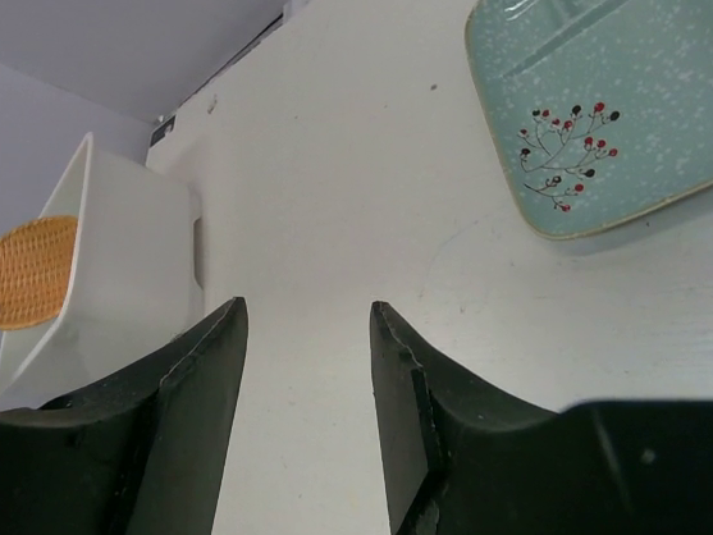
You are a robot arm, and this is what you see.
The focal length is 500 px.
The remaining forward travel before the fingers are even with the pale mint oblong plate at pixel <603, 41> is 217 millimeters.
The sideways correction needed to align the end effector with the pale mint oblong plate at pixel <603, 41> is 175 millimeters right.
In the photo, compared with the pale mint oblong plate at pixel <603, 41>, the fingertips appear lower.
